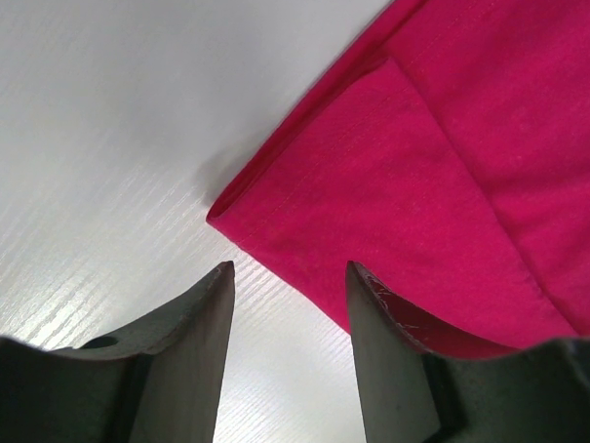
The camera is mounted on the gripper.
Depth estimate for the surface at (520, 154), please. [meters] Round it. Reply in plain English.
The estimated depth of the surface at (520, 154) from the camera is 0.19 meters.
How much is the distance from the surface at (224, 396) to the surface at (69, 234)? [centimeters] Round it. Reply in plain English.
From the surface at (224, 396) to the surface at (69, 234) it is 13 centimeters.
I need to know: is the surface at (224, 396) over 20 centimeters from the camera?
Yep
